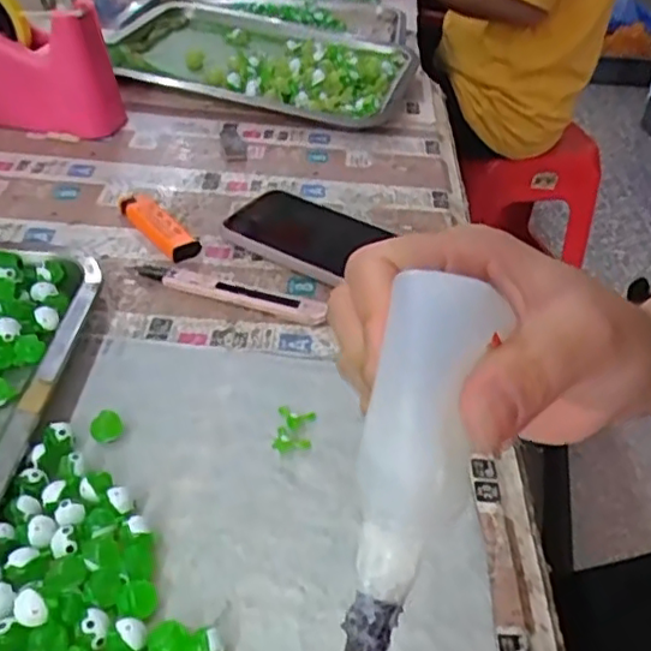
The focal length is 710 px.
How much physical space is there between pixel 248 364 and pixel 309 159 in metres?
0.28

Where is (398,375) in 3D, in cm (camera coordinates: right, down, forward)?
(1.7, 1.2, 16.9)

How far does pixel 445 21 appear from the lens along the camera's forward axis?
4.249ft

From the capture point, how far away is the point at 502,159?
1334 millimetres

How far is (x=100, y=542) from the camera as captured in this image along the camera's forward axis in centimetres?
31.2

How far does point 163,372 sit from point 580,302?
0.922 ft

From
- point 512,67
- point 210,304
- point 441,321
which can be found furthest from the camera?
point 512,67

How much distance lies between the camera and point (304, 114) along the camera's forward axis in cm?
68.7

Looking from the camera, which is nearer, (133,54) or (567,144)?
(133,54)

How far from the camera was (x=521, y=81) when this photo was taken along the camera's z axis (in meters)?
1.21

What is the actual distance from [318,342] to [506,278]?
0.25 meters

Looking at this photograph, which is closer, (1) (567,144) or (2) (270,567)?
(2) (270,567)

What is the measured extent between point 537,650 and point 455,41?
1184 millimetres

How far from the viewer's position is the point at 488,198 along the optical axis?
1.38 m

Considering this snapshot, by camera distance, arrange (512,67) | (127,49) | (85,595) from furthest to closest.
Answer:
(512,67) > (127,49) > (85,595)

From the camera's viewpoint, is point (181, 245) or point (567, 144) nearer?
point (181, 245)

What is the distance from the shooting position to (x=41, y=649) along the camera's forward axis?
0.28 metres

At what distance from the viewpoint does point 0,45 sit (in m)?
0.59

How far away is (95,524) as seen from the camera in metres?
0.32

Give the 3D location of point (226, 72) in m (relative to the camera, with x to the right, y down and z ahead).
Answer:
(-0.102, -0.259, 0.722)

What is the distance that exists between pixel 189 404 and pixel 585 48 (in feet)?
3.60

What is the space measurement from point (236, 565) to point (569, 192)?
1313 mm

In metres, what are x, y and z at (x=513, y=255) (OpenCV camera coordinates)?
(0.055, -0.020, 0.204)
